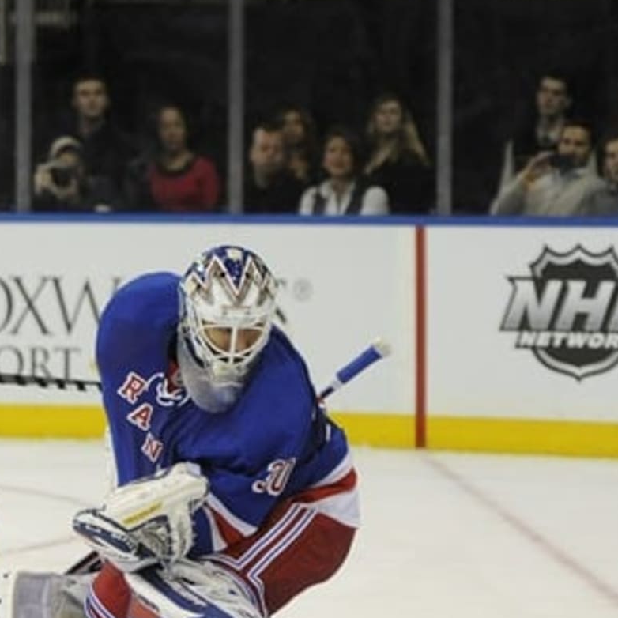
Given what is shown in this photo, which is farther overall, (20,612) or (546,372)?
(546,372)

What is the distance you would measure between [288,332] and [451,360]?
1.54 feet

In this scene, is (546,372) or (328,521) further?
(546,372)

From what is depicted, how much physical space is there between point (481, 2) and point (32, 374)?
1843 millimetres

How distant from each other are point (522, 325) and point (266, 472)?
801cm

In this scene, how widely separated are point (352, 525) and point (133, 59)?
9.57 m

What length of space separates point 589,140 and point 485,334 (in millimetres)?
1089

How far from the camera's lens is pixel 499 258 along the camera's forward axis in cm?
1631

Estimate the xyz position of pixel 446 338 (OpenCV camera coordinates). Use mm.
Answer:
(389, 84, 16312)

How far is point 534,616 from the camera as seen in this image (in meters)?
10.5

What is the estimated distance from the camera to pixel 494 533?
12.9 meters

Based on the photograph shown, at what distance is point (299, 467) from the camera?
8560 mm

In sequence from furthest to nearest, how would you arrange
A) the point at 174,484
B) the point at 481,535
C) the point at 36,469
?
the point at 36,469
the point at 481,535
the point at 174,484

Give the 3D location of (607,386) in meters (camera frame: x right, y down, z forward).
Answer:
(0.83, 0.22, 16.07)

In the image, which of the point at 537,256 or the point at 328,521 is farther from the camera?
the point at 537,256

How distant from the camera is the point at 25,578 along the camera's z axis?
858cm

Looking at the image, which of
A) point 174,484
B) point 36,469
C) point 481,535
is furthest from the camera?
point 36,469

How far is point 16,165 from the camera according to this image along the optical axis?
1781cm

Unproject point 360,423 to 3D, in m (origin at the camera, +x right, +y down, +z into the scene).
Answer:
(0.15, 0.32, 16.43)

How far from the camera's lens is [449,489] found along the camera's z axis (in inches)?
571

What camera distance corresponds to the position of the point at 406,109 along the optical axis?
17554mm

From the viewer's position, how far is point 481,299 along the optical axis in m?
16.3

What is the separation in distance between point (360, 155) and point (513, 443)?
5.32 feet
